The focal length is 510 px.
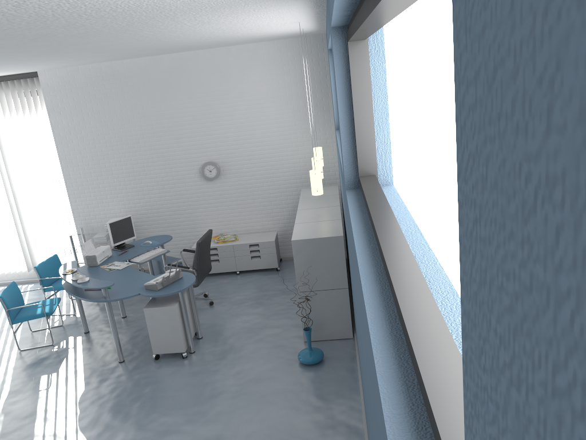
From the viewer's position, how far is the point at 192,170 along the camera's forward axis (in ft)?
24.8

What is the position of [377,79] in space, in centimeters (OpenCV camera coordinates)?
(50, -83, 300)

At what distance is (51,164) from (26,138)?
20.5 inches

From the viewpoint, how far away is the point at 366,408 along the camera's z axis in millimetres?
3227

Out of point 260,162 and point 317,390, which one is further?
point 260,162

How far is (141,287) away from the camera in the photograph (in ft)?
17.7

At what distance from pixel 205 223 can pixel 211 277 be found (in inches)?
33.9

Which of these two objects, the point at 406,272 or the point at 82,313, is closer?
the point at 406,272

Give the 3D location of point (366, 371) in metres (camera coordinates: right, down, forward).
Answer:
(0.33, 0.68, 2.29)

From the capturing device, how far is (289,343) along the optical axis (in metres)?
5.40

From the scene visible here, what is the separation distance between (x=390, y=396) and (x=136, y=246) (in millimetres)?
6163

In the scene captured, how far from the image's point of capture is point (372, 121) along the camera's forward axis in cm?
305

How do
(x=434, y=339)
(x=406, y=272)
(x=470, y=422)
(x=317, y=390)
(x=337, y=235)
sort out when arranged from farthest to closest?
(x=337, y=235) > (x=317, y=390) > (x=406, y=272) > (x=434, y=339) > (x=470, y=422)

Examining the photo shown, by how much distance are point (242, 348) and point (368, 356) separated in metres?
3.80

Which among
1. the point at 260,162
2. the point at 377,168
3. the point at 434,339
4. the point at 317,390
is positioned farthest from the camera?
the point at 260,162

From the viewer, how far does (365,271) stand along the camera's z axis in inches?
74.5

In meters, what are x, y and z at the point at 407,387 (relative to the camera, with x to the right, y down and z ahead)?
(0.27, 0.39, 1.20)

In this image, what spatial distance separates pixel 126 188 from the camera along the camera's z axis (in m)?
7.71

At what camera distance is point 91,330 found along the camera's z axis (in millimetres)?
6265

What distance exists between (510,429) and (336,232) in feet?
16.3

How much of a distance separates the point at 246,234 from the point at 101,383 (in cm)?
323

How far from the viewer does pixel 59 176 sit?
7.79 m

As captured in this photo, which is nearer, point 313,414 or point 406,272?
point 406,272
